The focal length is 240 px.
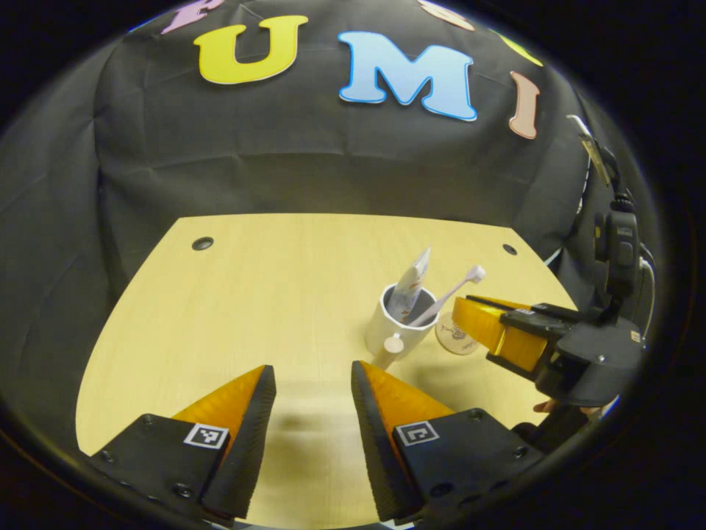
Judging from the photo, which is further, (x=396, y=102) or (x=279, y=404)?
(x=396, y=102)

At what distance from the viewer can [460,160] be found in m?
0.60

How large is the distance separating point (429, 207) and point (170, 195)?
82.2 centimetres

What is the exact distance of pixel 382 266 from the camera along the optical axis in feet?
1.66

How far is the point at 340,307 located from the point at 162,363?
318mm

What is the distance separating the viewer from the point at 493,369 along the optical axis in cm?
31.3

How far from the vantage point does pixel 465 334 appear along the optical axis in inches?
14.48

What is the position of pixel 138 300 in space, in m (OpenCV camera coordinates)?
(-0.420, 0.081, 0.318)

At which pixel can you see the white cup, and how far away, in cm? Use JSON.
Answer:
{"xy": [385, 331], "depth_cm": 28.2}

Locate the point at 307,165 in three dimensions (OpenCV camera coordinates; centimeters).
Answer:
(-11.3, -30.4, 57.0)

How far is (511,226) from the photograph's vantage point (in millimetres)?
781

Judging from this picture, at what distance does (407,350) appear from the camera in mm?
303

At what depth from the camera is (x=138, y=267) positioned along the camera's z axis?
670mm

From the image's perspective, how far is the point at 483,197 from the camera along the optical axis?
0.69m

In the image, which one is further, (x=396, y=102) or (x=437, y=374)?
(x=396, y=102)

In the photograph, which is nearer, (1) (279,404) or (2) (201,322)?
(1) (279,404)

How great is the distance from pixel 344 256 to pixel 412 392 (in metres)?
0.42

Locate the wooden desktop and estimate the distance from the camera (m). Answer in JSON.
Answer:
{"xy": [253, 294], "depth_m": 0.391}

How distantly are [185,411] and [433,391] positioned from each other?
1.042 feet
